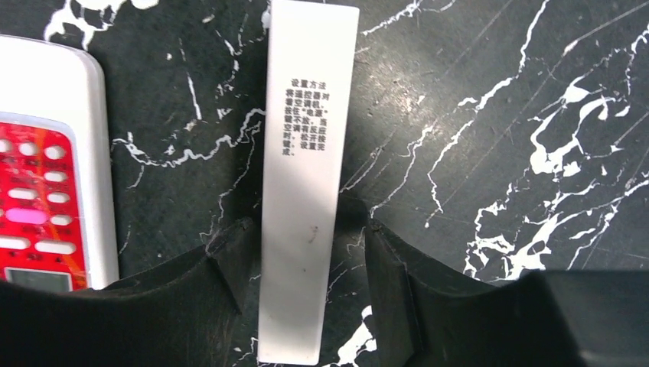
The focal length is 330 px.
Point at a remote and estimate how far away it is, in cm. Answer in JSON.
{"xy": [57, 217], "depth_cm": 13.5}
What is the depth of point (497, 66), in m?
0.136
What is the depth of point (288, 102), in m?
0.114
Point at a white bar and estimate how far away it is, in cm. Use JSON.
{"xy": [314, 28], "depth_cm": 10.7}
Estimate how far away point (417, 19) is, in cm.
13.0
